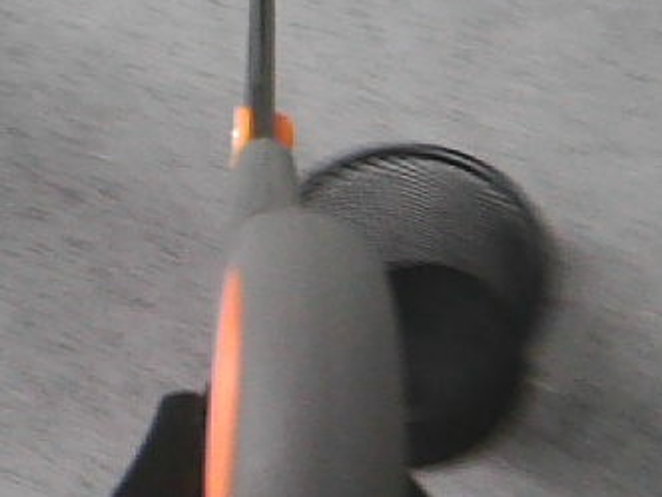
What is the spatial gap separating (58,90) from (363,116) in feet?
0.489

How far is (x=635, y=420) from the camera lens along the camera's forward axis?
1.181ft

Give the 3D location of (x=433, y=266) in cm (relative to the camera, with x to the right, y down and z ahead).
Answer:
(4.0, 0.7, 38.5)

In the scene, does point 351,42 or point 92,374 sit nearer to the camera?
point 92,374

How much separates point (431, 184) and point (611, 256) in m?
0.108

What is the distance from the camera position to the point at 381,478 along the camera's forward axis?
6.1 cm

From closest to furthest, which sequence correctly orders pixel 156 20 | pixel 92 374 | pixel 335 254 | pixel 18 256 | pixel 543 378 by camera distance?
pixel 335 254 → pixel 543 378 → pixel 92 374 → pixel 18 256 → pixel 156 20

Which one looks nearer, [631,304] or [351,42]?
[631,304]

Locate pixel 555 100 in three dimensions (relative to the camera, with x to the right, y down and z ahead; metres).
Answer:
(0.094, -0.062, 0.416)

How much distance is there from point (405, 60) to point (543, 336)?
139 millimetres

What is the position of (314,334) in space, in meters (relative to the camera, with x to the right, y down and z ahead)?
(-0.001, 0.005, 0.062)

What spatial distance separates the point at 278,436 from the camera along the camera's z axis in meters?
0.059

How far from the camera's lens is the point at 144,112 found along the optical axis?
17.52 inches

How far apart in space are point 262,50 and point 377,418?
0.129 metres

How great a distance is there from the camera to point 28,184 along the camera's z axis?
1.440 ft

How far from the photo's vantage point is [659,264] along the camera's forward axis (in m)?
0.382

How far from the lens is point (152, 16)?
1.533ft

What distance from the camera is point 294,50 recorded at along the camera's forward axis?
1.464ft

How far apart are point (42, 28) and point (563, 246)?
0.271 metres

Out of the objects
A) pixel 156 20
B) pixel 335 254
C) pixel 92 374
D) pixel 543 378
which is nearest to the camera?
pixel 335 254

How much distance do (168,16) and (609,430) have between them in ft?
0.890

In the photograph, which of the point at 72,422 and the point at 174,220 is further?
the point at 174,220

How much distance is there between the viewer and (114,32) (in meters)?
0.466
